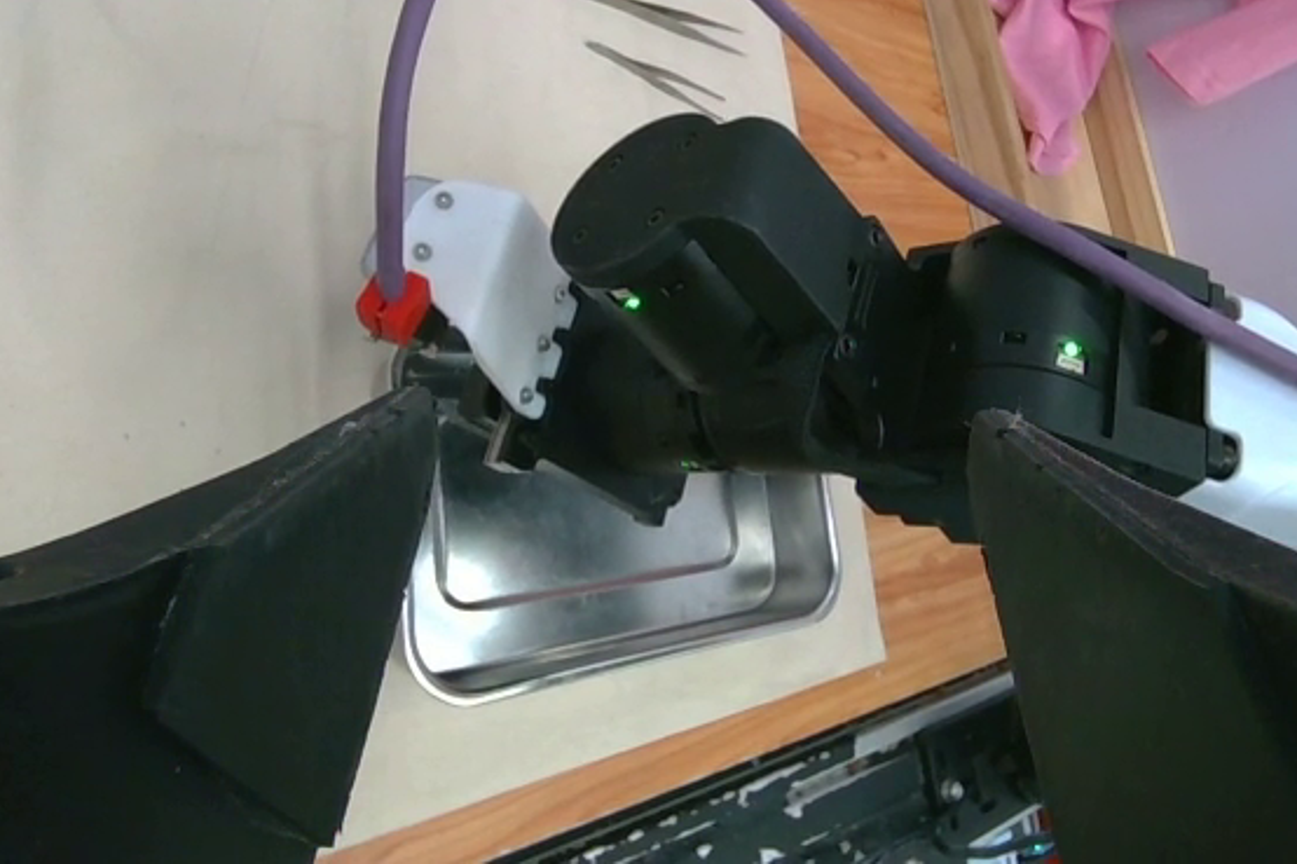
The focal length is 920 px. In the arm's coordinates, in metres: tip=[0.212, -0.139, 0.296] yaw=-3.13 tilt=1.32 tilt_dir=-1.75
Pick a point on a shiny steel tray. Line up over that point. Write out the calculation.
Shiny steel tray: pixel (539, 588)
Going straight down, the gripper lands at: (270, 559)
Gap right in the picture ≈ 0.121 m
Gap up in the picture ≈ -0.002 m
Picture right, in the arm's axes = (cos(yaw), sin(yaw)) = (cos(-3.13), sin(-3.13)) = (-1.000, -0.012)
Picture up, in the arm's axes = (-sin(yaw), cos(yaw)) = (0.012, -1.000)
Move = gap right × picture right + gap up × picture up = 0.121 × (-1.000, -0.012) + (-0.002) × (0.012, -1.000) = (-0.121, 0.001) m
Goal = tip + move = (0.212, -0.139) + (-0.121, 0.001) = (0.091, -0.138) m
Length of the move = √((-0.121)² + 0.001²) = 0.121 m
Lined up before the move (within 0.02 m)? 0.121 ≥ 0.02, so no
